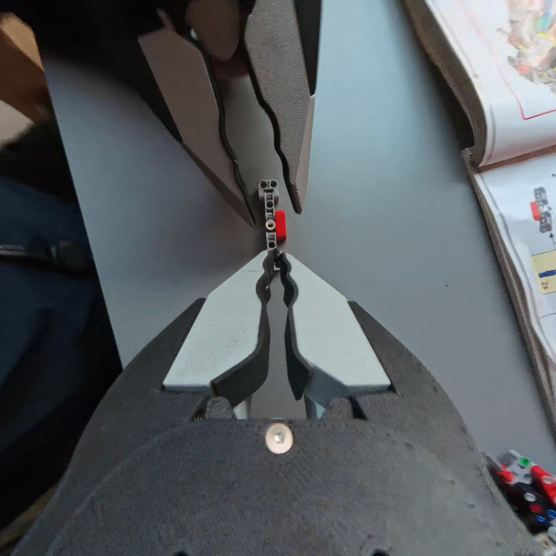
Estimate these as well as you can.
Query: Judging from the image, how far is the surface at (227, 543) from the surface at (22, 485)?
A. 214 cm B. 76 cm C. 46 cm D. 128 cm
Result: C
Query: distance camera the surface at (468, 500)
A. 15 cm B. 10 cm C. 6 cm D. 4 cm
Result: D
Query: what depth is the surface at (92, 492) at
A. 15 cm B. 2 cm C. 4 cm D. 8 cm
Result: C
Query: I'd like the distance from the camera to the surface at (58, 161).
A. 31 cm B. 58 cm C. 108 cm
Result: A
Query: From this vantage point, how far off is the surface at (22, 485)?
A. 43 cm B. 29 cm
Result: B
